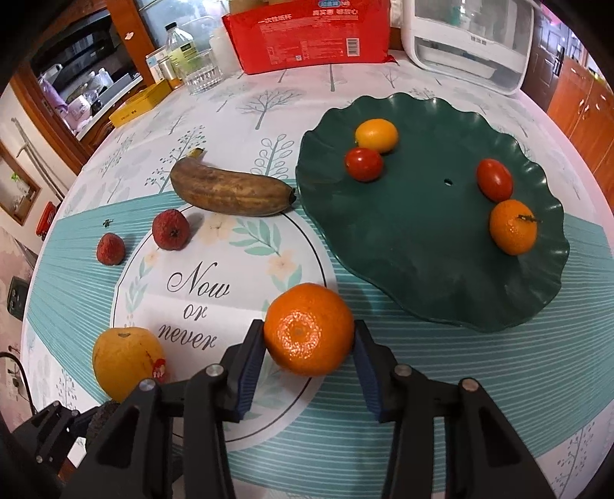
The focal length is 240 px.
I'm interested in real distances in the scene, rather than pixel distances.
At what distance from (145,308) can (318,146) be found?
192 mm

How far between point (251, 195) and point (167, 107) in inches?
17.12

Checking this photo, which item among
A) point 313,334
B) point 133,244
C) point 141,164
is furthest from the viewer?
point 141,164

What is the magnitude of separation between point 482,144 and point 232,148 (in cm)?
26.4

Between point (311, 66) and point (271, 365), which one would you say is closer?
point (271, 365)

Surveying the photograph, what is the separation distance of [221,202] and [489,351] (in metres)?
0.211

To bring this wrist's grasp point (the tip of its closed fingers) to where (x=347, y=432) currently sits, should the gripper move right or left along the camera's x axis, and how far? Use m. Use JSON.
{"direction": "right", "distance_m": 0.021}

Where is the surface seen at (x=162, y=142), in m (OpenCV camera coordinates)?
(-0.221, -0.184, 0.270)

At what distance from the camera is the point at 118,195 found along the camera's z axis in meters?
0.237

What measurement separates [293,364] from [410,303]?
63 millimetres

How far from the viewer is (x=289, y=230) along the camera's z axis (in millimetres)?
165

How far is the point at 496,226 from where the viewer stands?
0.393 ft

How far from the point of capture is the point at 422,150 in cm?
17.4

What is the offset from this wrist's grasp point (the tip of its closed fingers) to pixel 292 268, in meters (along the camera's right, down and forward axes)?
(-0.011, -0.033, 0.024)

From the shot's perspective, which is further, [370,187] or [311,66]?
[311,66]

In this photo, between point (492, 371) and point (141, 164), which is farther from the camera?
point (141, 164)

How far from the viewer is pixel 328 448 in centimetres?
10.3

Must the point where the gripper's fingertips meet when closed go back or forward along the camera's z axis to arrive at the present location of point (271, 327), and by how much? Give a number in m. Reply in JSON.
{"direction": "back", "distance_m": 0.024}

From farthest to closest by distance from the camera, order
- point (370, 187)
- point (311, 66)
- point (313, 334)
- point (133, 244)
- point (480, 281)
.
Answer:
point (311, 66) → point (133, 244) → point (370, 187) → point (480, 281) → point (313, 334)

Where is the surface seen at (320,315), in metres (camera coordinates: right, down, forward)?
(0.005, 0.022, 0.101)

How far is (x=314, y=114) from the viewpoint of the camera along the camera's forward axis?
0.230 m

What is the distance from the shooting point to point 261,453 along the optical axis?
0.345 ft

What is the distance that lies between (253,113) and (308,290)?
0.263m

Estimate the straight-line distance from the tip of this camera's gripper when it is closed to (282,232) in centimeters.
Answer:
7.2

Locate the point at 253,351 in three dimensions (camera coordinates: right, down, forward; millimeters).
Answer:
(-23, 37, 92)

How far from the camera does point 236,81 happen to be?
0.335m

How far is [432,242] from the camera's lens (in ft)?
0.455
